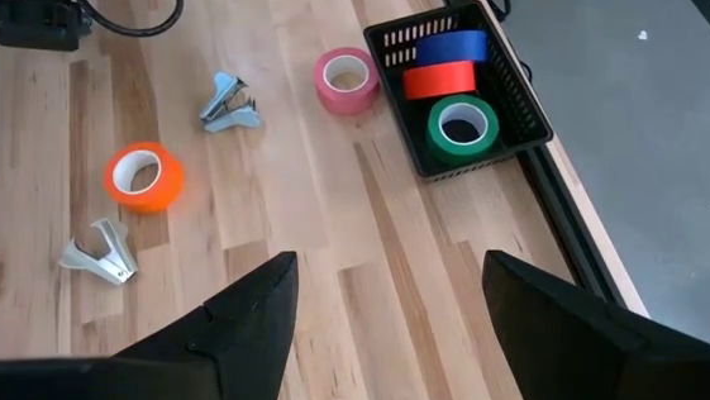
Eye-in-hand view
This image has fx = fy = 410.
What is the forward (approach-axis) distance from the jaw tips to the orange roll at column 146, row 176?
26.7 centimeters

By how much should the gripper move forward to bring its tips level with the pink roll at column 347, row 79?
33.1 centimeters

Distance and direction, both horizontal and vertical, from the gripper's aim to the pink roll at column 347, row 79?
left: 2.1 centimeters, then up: 2.2 centimeters

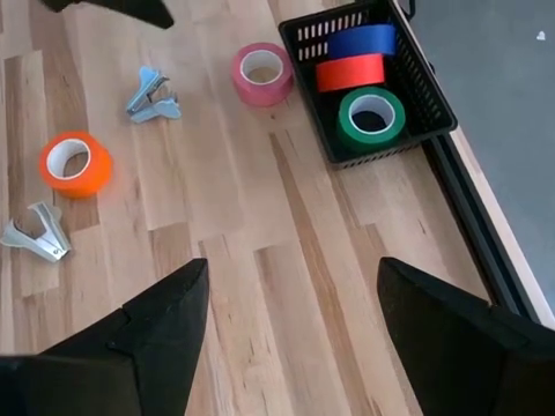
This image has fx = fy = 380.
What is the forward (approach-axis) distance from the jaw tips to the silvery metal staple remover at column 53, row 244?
20.9 centimeters

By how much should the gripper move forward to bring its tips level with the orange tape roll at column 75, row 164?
27.3 centimeters

